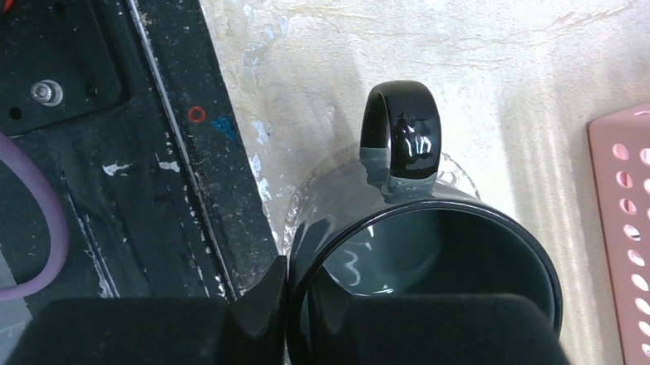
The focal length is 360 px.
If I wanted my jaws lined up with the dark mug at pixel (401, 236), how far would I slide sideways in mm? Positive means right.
47
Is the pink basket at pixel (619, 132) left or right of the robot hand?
right
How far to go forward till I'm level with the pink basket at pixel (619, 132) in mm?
57
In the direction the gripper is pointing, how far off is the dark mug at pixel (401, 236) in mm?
17
